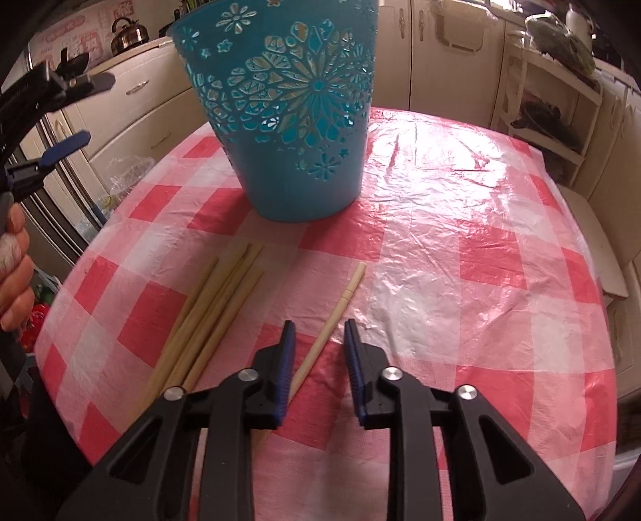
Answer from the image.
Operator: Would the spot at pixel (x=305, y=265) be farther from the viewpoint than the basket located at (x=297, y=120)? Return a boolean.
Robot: True
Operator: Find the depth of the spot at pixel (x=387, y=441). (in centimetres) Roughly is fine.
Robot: Depth: 9 centimetres.
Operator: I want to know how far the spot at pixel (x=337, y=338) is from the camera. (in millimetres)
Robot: 129 millimetres, roughly.
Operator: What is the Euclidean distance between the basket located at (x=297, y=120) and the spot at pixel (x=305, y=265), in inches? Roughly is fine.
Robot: It comes to 4 inches.
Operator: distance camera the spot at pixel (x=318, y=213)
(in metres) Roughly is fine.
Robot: Its depth is about 0.18 metres.
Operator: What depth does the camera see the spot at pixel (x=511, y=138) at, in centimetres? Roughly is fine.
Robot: About 25 centimetres.
